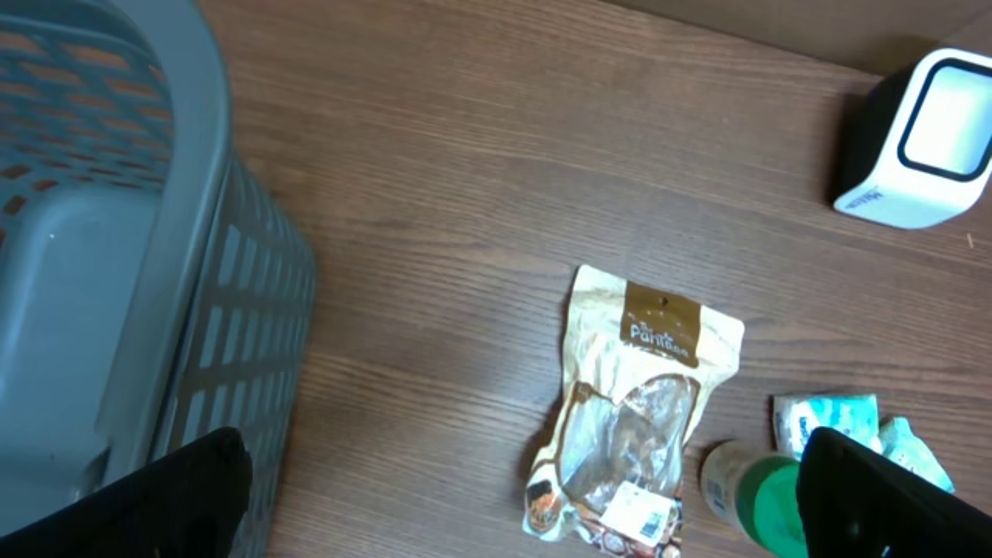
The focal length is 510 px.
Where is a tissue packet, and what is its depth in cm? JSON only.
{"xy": [845, 413], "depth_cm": 40.6}
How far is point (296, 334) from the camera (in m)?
0.375
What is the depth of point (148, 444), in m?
0.150
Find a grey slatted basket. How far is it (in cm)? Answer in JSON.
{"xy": [157, 258], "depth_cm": 15.3}
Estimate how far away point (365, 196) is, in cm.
44.1
